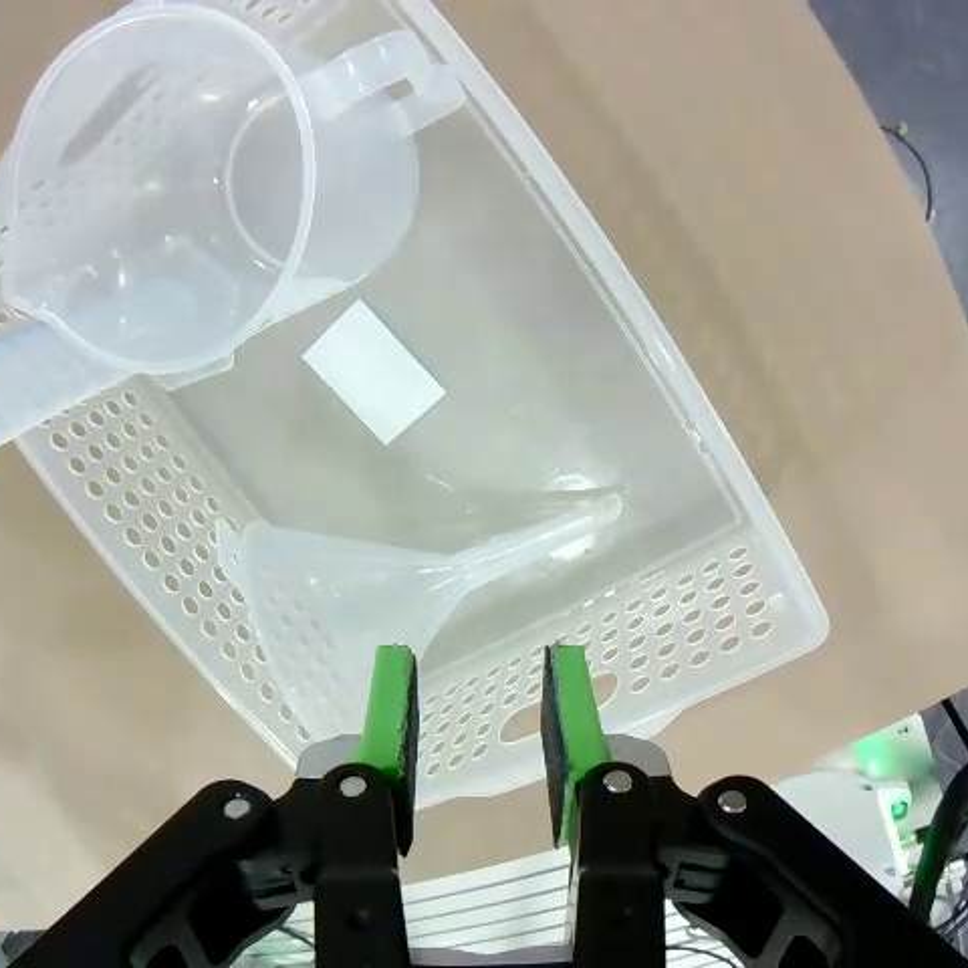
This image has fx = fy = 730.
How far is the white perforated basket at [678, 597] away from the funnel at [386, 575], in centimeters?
~12.7 cm
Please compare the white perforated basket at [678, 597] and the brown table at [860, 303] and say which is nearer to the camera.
The brown table
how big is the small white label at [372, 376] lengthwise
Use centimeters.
~5.2 cm
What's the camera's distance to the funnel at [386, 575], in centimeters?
~32.0 cm
